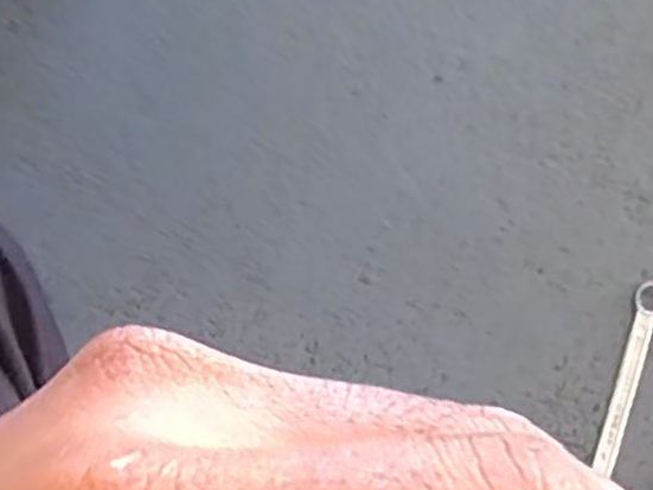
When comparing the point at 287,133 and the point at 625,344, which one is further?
the point at 287,133

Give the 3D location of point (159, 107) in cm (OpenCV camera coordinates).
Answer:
(-15.0, -12.3, 81.8)

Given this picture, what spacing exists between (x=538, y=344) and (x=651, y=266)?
4.65 inches

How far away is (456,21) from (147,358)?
773mm

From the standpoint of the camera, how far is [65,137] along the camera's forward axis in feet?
2.633

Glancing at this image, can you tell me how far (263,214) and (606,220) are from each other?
29.7 centimetres

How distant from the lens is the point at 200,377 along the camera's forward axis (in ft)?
0.368

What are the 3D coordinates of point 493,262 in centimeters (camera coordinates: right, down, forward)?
(14.4, 1.5, 75.0)

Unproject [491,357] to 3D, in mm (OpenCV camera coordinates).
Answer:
(137, 94, 721)

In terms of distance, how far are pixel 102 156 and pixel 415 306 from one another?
30.3cm

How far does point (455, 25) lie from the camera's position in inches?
32.90

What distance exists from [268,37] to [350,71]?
88 mm

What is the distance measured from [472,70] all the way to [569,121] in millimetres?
102

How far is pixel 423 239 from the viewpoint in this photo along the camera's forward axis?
759 mm

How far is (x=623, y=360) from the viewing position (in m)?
0.703

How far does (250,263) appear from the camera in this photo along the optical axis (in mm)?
736

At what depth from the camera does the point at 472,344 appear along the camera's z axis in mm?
725

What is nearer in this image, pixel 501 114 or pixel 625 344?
pixel 625 344

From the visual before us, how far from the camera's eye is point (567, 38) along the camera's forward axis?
2.696ft

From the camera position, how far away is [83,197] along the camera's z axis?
75.5cm
